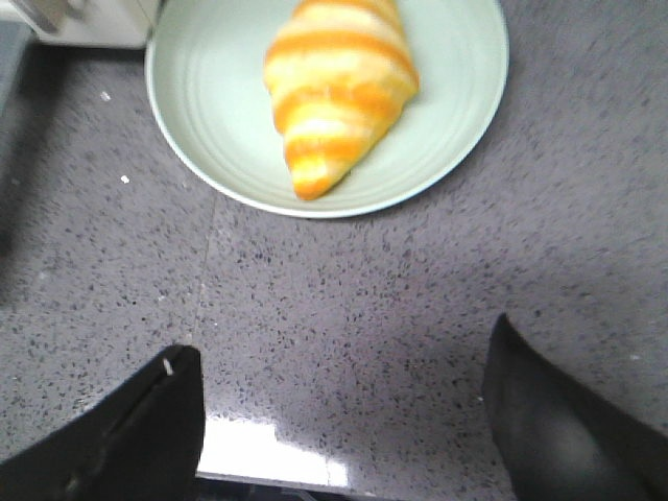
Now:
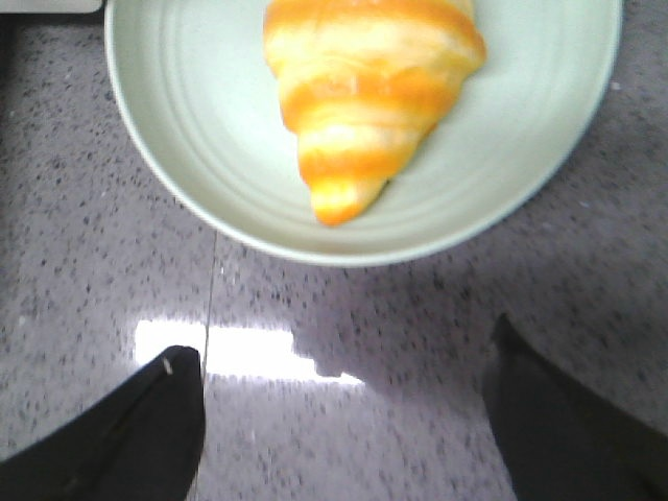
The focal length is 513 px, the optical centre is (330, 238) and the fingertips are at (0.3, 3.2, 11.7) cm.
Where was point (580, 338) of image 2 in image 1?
[491, 285]
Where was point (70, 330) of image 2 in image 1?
[83, 283]
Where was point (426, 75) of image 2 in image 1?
[377, 89]
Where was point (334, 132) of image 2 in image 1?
[312, 124]
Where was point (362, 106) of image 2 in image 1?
[333, 107]
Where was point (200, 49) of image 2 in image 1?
[214, 79]
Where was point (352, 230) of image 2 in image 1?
[322, 202]
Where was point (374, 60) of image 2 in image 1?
[341, 75]
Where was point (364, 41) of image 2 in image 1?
[335, 63]
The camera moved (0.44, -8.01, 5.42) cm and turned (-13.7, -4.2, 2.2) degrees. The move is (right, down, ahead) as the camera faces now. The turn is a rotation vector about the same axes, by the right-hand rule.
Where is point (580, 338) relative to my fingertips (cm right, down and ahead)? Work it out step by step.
Same point in image 1: (491, 285)
Lens distortion: small
With the camera's turn undone = (491, 285) rotated by (13.7, 4.2, -2.2) degrees = (534, 154)
Parallax in y = 154 - 338 = -184 px
Pixels from centre = 154 - 238 = -84 px
Depth = (focal length * move down - pixels from centre * move ahead) / parallax = (513 * (-8.01) - (-84) * 5.42) / (-184) = (-4109.13 - (-455.28)) / (-184) = -3653.85 / (-184) = 19.9 cm
Right of the camera = (x - centre x) * depth / focal length = (580 - 330) * 19.9 / 513 = 9.7 cm
Down from the camera = (y - centre y) * depth / focal length = (338 - 238) * 19.9 / 513 = 3.9 cm
Offset = (right, down, depth) - fingertips = (9.7, 3.9, 19.9) - (0.3, 3.2, 11.7) = (9.4, 0.7, 8.2) cm
Between the fingers? no
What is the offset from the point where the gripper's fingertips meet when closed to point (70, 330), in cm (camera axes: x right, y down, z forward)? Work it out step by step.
Same point in image 1: (83, 283)
Lens distortion: small
With the camera's turn undone = (83, 283) rotated by (13.7, 4.2, -2.2) degrees = (126, 169)
Parallax in y = 169 - 330 = -161 px
Pixels from centre = 169 - 238 = -69 px
Depth = (focal length * move down - pixels from centre * move ahead) / parallax = (513 * (-8.01) - (-69) * 5.42) / (-161) = (-4109.13 - (-373.98)) / (-161) = -3735.15 / (-161) = 23.2 cm
Right of the camera = (x - centre x) * depth / focal length = (70 - 330) * 23.2 / 513 = -11.8 cm
Down from the camera = (y - centre y) * depth / focal length = (330 - 238) * 23.2 / 513 = 4.2 cm
Offset = (right, down, depth) - fingertips = (-11.8, 4.2, 23.2) - (0.3, 3.2, 11.7) = (-12.1, 1.0, 11.5) cm
Between the fingers? no
